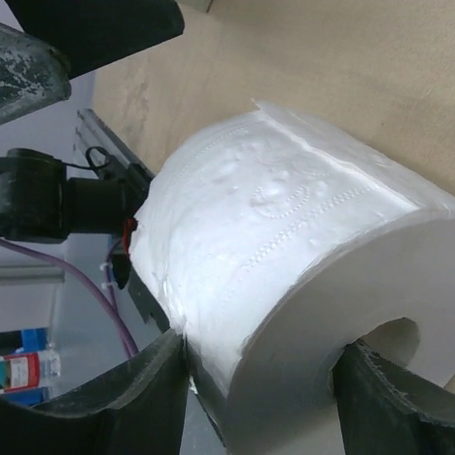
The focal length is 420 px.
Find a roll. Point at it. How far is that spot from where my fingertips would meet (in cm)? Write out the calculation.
Where the fingertips would meet: pixel (264, 331), depth ≈ 14.6 cm
Roll: pixel (308, 232), depth ≈ 10.7 cm
Forward = object depth - fingertip depth = 10.7 - 14.6 = -3.9 cm
Right of the fingertips ≈ 1.2 cm
Down from the fingertips ≈ -3.5 cm
Total distance = sqrt(forward^2 + right^2 + down^2) = sqrt((-3.9)^2 + 1.2^2 + (-3.5)^2) = 5.4 cm
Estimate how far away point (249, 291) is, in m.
0.106
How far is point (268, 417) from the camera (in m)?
0.118
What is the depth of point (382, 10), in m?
0.214
